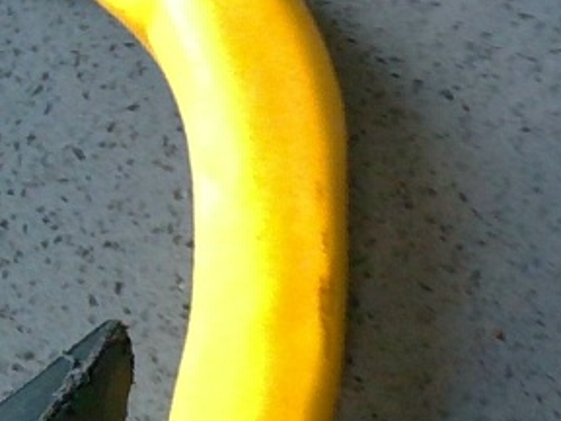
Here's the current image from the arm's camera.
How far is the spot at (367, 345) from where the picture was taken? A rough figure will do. About 20 cm.
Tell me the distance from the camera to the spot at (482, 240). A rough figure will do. About 20 cm.
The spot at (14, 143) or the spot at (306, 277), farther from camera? The spot at (14, 143).
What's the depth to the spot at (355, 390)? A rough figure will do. About 20 cm.
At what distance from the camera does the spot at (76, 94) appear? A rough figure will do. About 21 cm.
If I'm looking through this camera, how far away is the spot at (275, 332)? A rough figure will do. About 16 cm.
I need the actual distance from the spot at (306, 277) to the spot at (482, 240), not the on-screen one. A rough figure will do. About 6 cm.
